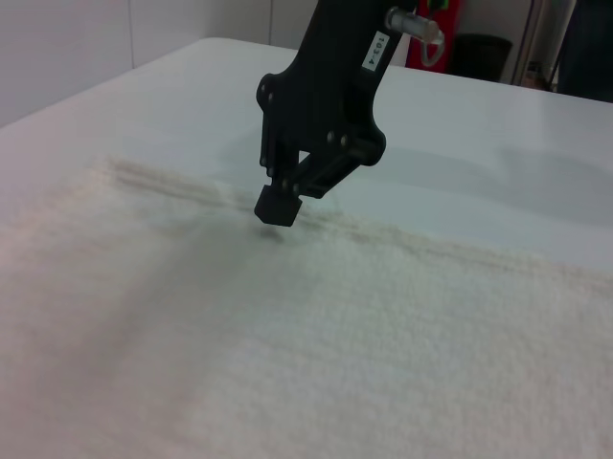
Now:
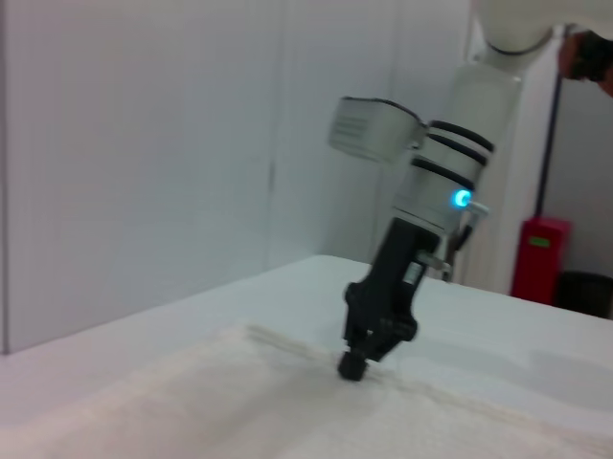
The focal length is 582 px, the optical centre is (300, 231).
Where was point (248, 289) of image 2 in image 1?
[110, 98]
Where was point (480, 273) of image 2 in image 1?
hidden
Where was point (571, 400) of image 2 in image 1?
[572, 217]
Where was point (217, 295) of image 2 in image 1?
[64, 111]
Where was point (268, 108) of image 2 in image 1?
out of view
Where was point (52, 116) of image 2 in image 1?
out of view
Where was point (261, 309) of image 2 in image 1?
[132, 129]
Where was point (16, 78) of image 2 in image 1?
out of view
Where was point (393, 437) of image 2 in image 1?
[362, 328]
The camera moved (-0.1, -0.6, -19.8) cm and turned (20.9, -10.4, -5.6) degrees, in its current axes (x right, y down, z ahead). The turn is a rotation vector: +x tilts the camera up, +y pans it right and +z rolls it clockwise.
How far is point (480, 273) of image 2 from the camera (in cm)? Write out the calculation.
Match in image 1: hidden, so can't triangulate
Depth by eye ≈ 240.5 cm
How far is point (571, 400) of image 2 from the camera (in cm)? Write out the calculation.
Match in image 1: (572, 217)
Lens distortion: small
Corrected for the turn = (572, 217) rotated by (-20.9, 10.4, 5.6) degrees = (731, 488)
Shift in x = 731 - 571 = 160 px
Pixels from centre = 731 - 300 = 431 px
Depth = (focal length · move right - pixels from centre · move ahead) / shift = (582 · (-0.1) - 431 · (-19.8)) / 160 = (-58.2 - (-8533.8)) / 160 = 8475.6 / 160 = 53.0 cm
